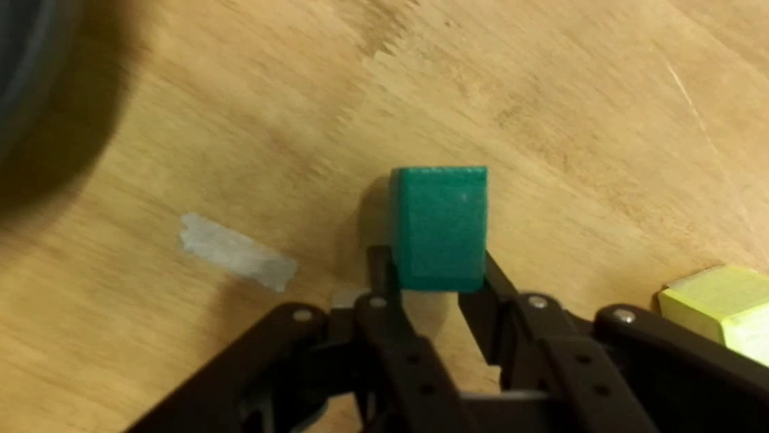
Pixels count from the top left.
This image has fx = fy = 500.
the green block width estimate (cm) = 2.6
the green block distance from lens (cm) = 13.6
